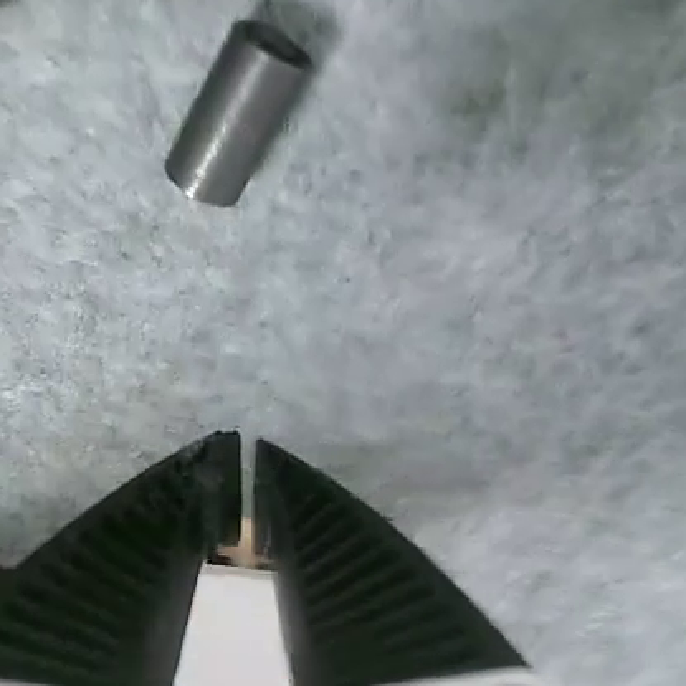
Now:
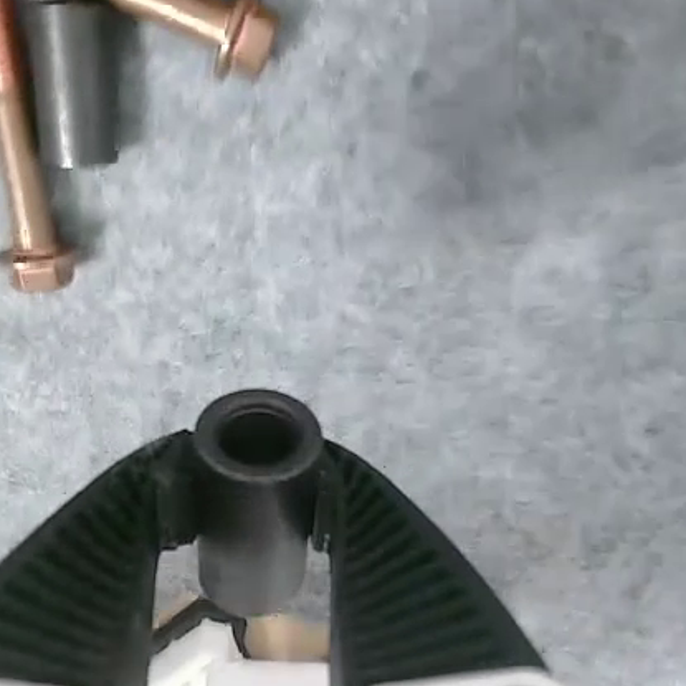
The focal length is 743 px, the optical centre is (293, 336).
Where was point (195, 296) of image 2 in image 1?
[102, 187]
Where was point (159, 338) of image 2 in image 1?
[68, 235]
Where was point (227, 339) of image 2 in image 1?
[145, 235]
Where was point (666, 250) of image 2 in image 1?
[658, 118]
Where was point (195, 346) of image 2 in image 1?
[110, 244]
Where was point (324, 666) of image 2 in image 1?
[273, 574]
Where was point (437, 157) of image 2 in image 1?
[373, 8]
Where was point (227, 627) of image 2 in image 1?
hidden
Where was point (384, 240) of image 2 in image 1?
[316, 115]
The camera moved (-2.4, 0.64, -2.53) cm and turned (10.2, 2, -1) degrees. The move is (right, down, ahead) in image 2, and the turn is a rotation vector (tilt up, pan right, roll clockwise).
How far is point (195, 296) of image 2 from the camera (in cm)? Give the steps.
Same point in image 1: (102, 187)
Lens distortion: small
Without the rotation = (102, 187) rotated by (-10.2, -2, 1) degrees = (80, 317)
Disparity in x = 80 - 195 = -115 px
Pixels from centre = 80 - 293 = -213 px
Depth = (focal length · move right - pixels from centre · move ahead) / disparity = (743 · (-2.4) - (-213) · (-2.53)) / (-115) = (-1783.2 - 538.89) / (-115) = -2322.09 / (-115) = 20.2 cm
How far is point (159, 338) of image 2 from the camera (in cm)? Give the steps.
Same point in image 1: (68, 235)
Lens distortion: small
Without the rotation = (68, 235) rotated by (-10.2, -2, 1) degrees = (42, 363)
Disparity in x = 42 - 159 = -117 px
Pixels from centre = 42 - 293 = -251 px
Depth = (focal length · move right - pixels from centre · move ahead) / disparity = (743 · (-2.4) - (-251) · (-2.53)) / (-117) = (-1783.2 - 635.03) / (-117) = -2418.23 / (-117) = 20.7 cm
